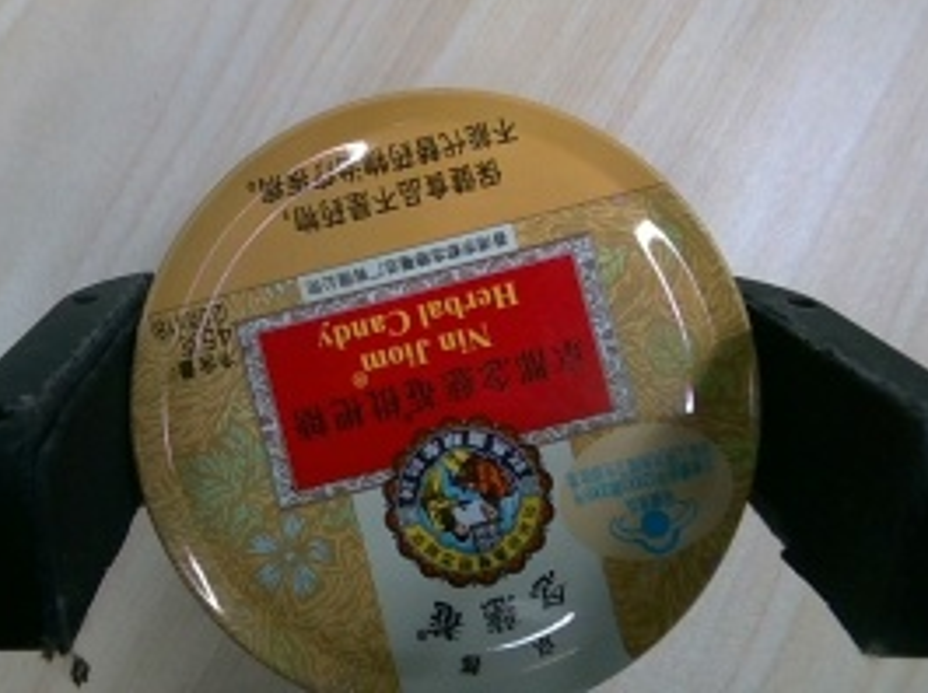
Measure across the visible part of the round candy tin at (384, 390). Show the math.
True span ≈ 6.7 cm
Opposite edges: (134, 390), (754, 390)
Span in pixels = 754 − 134 = 620 px
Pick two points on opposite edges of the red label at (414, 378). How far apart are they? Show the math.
True span ≈ 3.4 cm
Opposite edges: (277, 413), (593, 334)
Span in pixels = √((593 − 277)² + (413 − 334)²) = 326 px
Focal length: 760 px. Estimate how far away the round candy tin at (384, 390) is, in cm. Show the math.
Depth = focal length × true span / span in pixels = 760 × 6.7 / 620 = 8.2 cm
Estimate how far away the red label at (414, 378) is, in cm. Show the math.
Depth = focal length × true span / span in pixels = 760 × 3.4 / 326 = 7.9 cm
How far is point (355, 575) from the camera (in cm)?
7.9
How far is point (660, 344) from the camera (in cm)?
8.1
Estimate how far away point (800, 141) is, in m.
0.151
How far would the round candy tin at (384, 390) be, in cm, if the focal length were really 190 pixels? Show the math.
Depth = focal length × true span / span in pixels = 190 × 6.7 / 620 = 2.1 cm
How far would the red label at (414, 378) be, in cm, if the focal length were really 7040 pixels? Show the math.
Depth = focal length × true span / span in pixels = 7040 × 3.4 / 326 = 73.4 cm
